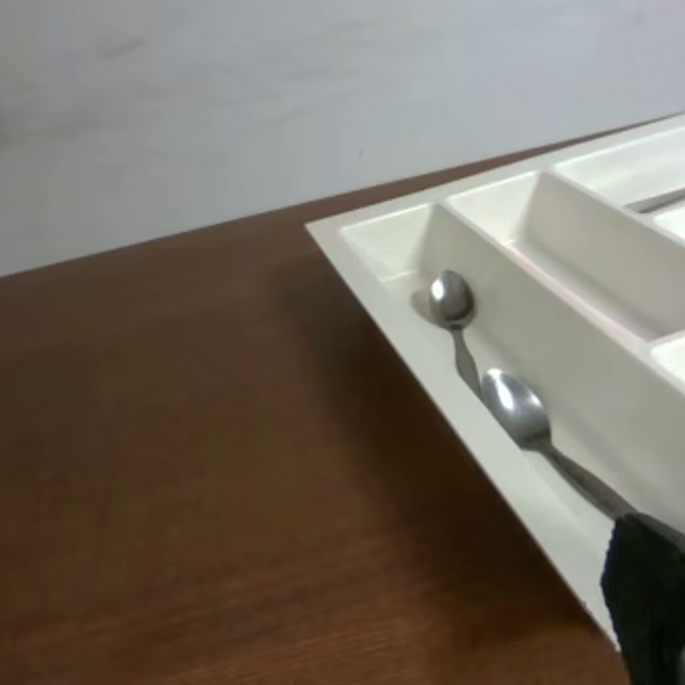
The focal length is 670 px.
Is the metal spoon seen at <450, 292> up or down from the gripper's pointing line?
down
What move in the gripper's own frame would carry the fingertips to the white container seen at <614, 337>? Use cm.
right by 14.8 cm, then down by 7.1 cm, then forward by 20.1 cm
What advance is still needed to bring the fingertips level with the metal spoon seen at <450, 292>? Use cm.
approximately 31.8 cm
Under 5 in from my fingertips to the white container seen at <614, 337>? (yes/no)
no
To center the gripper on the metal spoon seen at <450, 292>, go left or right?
right
